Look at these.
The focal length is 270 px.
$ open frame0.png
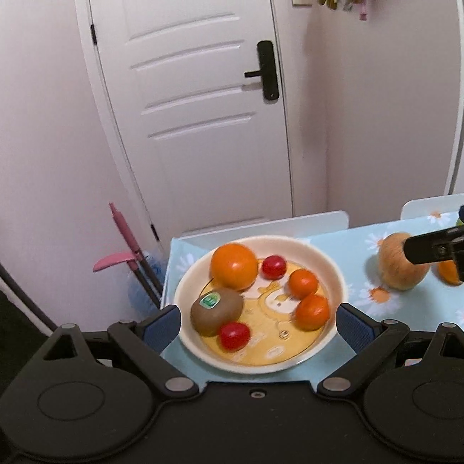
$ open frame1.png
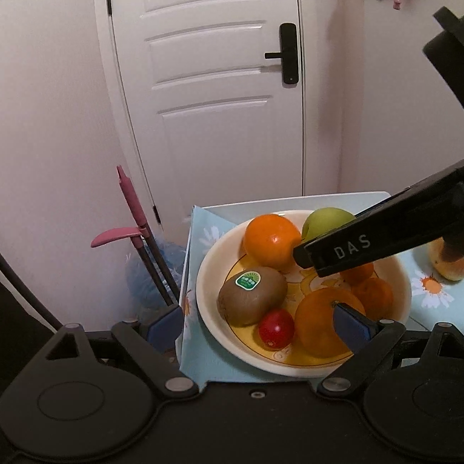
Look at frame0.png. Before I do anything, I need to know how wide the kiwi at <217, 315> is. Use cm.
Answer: About 4.1 centimetres.
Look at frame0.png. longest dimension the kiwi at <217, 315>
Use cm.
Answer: 6.5 centimetres end to end.
